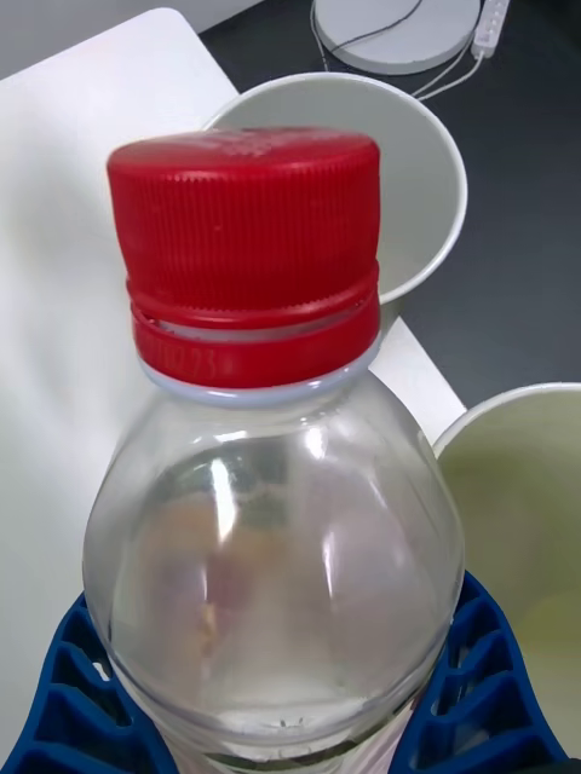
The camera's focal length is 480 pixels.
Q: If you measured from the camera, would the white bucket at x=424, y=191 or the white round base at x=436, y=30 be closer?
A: the white bucket
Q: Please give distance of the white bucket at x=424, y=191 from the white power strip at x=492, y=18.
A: 167.6 cm
